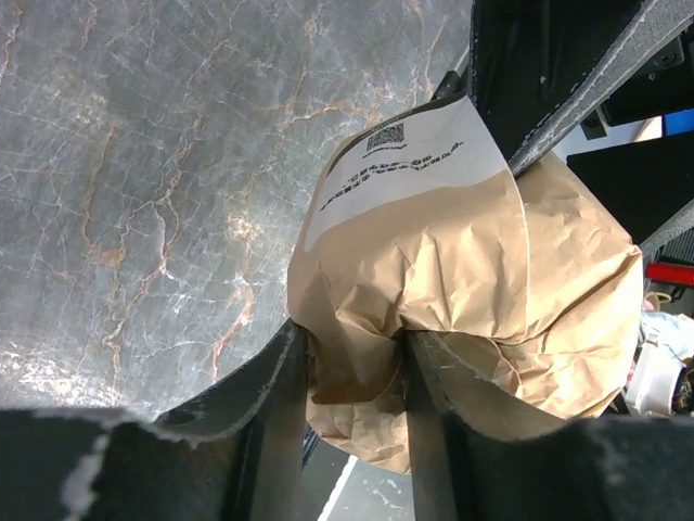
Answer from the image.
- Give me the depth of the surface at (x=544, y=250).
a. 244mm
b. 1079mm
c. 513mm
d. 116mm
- d
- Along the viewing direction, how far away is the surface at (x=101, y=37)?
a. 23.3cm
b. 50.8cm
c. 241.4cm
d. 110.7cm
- a
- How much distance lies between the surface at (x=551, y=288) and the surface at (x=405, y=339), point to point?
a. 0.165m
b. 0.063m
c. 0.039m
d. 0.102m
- c
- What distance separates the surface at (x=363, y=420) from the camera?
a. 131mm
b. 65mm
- a
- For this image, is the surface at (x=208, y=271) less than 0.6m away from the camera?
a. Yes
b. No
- a
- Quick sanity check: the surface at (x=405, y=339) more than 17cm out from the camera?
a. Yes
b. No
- b
